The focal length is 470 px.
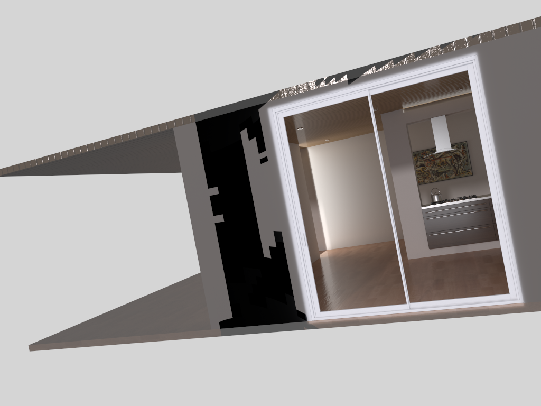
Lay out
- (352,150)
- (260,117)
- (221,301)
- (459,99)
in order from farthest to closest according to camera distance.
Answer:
1. (352,150)
2. (459,99)
3. (221,301)
4. (260,117)

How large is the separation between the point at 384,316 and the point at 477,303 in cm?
99

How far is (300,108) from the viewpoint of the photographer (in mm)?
5556

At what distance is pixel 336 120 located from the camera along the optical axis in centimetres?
827

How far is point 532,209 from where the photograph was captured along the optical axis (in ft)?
15.5

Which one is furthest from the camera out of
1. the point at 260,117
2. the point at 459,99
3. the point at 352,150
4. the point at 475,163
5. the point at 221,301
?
the point at 352,150

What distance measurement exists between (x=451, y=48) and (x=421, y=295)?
2.94m

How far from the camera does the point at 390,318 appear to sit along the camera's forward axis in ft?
17.5

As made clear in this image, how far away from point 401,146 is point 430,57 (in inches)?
142

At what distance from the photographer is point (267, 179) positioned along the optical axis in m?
5.74

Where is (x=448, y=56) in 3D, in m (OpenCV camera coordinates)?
(1.87, -1.53, 4.91)

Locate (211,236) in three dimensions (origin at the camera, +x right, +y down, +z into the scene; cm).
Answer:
(-76, 43, 607)

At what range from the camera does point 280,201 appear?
224 inches

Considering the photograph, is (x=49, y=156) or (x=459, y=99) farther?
(x=459, y=99)

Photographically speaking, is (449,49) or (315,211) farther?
(315,211)

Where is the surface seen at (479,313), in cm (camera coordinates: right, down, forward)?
(222, 117, 498)

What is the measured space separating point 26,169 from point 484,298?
6.63 metres

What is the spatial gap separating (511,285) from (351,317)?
174 centimetres

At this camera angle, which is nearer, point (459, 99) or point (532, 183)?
point (532, 183)

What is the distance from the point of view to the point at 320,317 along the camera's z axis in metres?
5.63

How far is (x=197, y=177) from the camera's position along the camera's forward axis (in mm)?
6086

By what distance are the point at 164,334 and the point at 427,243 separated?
4830 millimetres

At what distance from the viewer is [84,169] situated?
8.42m
